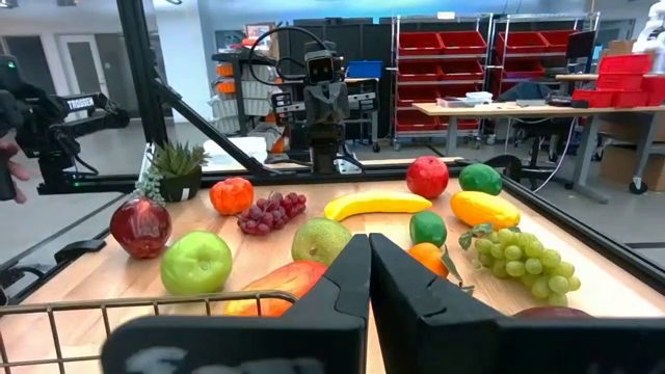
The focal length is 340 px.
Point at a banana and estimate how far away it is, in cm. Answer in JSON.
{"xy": [372, 202], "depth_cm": 58.4}
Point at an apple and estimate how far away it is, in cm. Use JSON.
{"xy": [197, 261], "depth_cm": 36.1}
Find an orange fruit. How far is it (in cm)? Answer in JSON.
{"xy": [426, 252], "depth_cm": 38.1}
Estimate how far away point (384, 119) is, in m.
4.614
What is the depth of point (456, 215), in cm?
53.9
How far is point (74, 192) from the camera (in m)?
0.746
